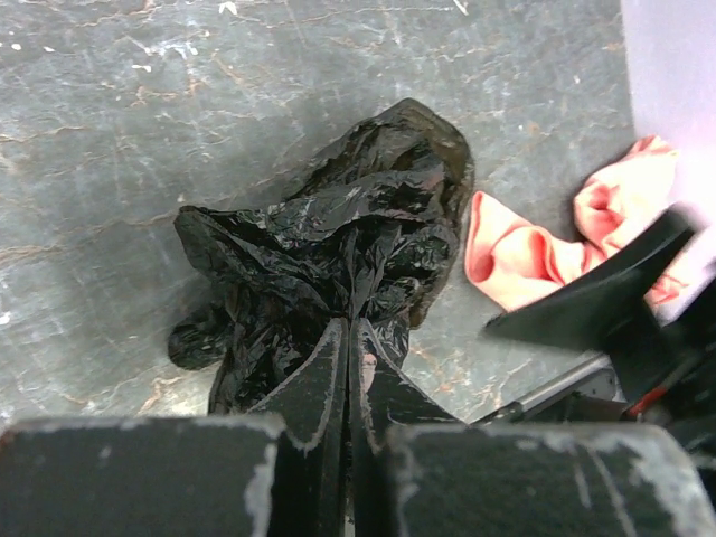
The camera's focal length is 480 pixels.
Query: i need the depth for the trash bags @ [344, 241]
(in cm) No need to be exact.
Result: The z-distance from the camera to the trash bags @ [344, 241] is 18 cm.
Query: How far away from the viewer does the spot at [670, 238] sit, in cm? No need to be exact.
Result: In camera coordinates, the spot at [670, 238] has a depth of 25 cm.
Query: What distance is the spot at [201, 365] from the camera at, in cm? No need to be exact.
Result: The camera is separated from the spot at [201, 365] by 28 cm.
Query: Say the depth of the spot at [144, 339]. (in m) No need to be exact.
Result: The camera sees the spot at [144, 339] at a depth of 0.26 m.
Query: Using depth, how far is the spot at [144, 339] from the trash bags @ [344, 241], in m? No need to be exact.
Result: The distance of the spot at [144, 339] from the trash bags @ [344, 241] is about 0.15 m.
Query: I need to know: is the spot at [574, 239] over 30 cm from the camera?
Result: yes
